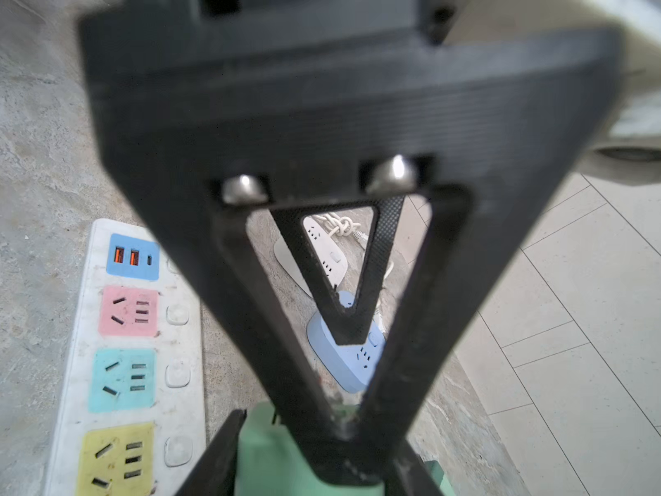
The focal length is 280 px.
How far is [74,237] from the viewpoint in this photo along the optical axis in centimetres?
20.1

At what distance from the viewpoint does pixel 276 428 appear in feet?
0.242

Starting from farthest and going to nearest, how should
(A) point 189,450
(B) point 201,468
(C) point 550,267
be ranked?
(C) point 550,267
(A) point 189,450
(B) point 201,468

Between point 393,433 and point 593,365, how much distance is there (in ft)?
2.053

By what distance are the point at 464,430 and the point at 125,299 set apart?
0.512 metres

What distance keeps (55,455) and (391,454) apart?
167 millimetres

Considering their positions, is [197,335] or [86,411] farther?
[197,335]

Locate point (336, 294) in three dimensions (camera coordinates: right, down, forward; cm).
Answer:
(0.2, 2.2, 13.3)

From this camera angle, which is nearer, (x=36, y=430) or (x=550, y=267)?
(x=36, y=430)

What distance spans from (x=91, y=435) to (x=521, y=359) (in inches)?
25.89

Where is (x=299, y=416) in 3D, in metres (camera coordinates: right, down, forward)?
(-0.007, 0.034, 0.057)

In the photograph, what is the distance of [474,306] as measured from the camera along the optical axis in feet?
0.164

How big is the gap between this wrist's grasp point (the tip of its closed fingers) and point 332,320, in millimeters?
48

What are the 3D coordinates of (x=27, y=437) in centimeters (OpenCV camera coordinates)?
(-16.8, 9.7, 13.0)

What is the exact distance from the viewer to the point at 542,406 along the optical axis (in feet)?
1.736

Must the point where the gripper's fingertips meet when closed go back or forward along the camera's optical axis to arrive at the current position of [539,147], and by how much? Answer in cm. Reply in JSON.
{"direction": "back", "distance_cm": 4.9}

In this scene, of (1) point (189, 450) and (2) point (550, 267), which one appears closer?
(1) point (189, 450)

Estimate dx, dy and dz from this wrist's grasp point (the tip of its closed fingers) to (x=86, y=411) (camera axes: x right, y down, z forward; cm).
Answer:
(-12.2, 2.6, 4.2)

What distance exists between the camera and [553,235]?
560 millimetres

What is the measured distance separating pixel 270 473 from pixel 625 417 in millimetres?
650

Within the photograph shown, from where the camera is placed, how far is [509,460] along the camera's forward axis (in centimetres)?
51.1

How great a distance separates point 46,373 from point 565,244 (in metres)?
0.716

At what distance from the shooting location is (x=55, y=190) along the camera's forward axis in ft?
0.693

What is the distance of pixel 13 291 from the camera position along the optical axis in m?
0.158

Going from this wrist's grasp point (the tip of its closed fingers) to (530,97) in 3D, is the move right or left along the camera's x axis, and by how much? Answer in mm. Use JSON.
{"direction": "right", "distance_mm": 35}

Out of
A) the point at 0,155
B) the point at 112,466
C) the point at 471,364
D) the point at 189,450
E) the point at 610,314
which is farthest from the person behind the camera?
the point at 471,364

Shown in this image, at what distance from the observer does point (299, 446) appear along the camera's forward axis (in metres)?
0.060
